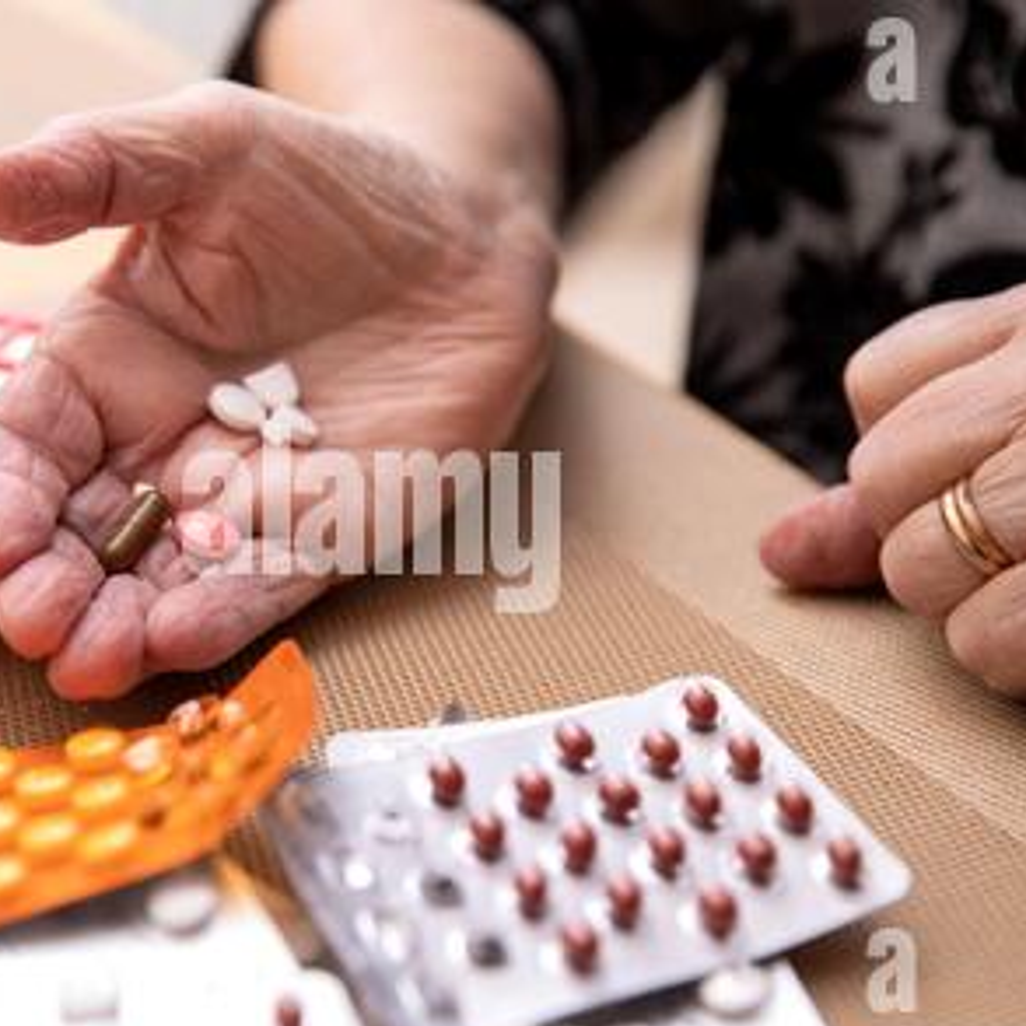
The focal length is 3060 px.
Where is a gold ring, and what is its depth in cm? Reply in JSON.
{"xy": [971, 530], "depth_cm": 55.5}
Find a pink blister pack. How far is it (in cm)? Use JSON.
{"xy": [572, 863], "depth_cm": 49.0}
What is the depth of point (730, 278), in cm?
76.3
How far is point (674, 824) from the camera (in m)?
0.500
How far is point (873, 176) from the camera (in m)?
0.709
